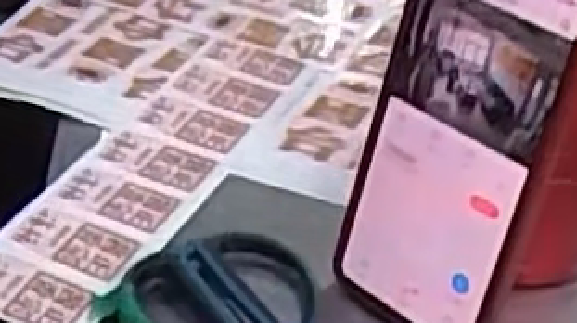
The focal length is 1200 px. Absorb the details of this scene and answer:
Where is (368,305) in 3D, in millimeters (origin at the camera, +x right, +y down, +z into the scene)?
(35, 64, 540)

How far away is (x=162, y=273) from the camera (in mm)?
549

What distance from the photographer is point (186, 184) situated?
23.88 inches

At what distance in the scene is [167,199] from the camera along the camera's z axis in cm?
59.7

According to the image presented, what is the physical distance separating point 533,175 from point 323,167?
0.568 ft

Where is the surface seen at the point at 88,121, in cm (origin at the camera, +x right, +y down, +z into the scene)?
(-10.9, -2.2, 65.0)

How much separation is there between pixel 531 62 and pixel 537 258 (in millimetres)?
114

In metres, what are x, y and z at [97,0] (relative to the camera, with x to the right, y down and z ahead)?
(-0.121, -0.102, 0.756)

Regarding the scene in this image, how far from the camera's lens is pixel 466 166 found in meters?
0.496

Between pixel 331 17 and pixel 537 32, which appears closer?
pixel 537 32

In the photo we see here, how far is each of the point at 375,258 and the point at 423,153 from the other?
54 millimetres

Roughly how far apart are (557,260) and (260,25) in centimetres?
27.9

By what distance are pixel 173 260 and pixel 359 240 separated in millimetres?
86

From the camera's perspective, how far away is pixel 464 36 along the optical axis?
485mm

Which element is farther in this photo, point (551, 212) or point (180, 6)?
point (180, 6)

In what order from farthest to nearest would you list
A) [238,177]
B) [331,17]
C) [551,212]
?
1. [331,17]
2. [238,177]
3. [551,212]

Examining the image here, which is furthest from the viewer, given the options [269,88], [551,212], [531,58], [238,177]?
[269,88]

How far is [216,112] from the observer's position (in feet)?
2.196

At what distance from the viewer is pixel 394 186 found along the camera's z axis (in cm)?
52.4

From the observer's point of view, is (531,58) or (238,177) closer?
(531,58)

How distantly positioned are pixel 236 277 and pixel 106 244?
2.60 inches

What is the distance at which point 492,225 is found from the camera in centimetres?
49.0

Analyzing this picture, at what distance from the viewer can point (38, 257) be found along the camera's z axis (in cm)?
55.1
